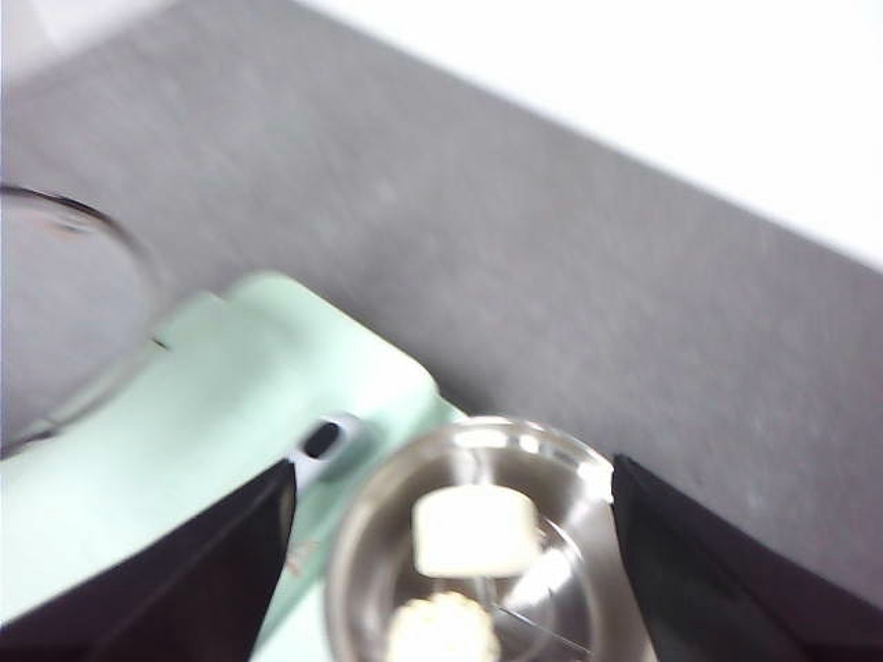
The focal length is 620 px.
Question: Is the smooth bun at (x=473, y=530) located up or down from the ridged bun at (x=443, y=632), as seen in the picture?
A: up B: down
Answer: A

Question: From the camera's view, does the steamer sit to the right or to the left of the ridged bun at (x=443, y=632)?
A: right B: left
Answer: A

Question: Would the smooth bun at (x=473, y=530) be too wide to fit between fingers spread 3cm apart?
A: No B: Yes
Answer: B

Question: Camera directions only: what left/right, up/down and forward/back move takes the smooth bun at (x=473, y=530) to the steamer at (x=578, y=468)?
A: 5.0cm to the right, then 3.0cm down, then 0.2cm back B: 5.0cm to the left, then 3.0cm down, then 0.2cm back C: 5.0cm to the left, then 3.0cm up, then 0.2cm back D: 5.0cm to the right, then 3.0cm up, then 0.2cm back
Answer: D

